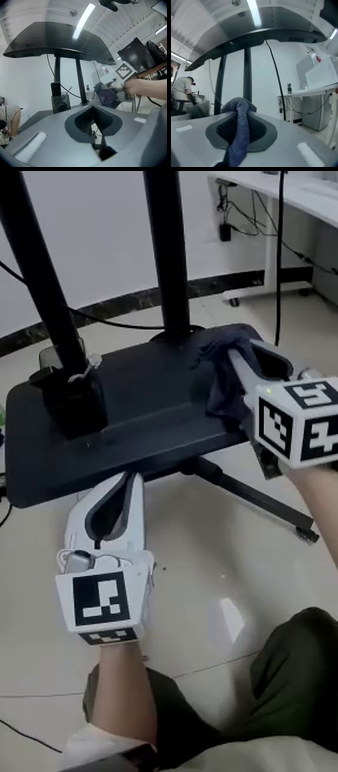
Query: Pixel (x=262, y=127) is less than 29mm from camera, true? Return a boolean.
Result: False
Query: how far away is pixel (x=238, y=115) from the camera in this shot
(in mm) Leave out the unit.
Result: 85
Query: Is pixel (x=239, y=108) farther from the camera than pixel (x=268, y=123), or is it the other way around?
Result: pixel (x=239, y=108)
